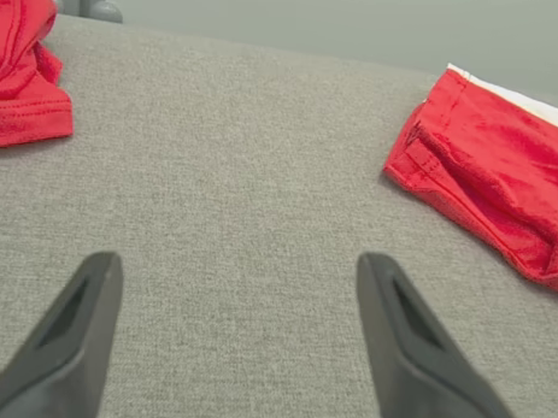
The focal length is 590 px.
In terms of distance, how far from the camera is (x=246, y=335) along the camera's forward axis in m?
0.218

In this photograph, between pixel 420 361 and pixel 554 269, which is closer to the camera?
pixel 420 361

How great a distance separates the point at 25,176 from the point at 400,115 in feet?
0.768

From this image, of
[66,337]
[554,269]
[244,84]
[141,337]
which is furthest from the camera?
[244,84]

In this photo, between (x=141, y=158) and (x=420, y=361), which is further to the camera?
(x=141, y=158)

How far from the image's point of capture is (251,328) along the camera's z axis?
8.69 inches

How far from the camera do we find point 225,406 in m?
0.197

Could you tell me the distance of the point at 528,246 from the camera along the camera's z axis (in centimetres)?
28.3

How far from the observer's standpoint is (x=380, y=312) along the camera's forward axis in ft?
0.296

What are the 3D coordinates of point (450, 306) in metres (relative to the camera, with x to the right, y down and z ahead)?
(0.073, 0.042, 0.256)

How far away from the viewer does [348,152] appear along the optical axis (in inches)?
12.88

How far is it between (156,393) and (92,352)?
12.1 centimetres

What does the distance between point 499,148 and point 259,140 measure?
0.467ft

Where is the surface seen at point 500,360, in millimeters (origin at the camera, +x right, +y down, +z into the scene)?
(89, 62, 243)

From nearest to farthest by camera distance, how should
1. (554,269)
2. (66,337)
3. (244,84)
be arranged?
(66,337) < (554,269) < (244,84)

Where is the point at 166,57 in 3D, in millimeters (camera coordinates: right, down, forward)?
(-71, -97, 374)

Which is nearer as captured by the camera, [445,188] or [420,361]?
[420,361]

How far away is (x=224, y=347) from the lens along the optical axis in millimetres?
212

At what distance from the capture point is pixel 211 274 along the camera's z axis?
0.770 feet

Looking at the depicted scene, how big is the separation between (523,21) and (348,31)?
21.9 centimetres

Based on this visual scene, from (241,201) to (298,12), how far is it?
50.8 cm

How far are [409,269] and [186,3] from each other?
20.94 inches

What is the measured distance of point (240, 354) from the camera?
0.212 meters
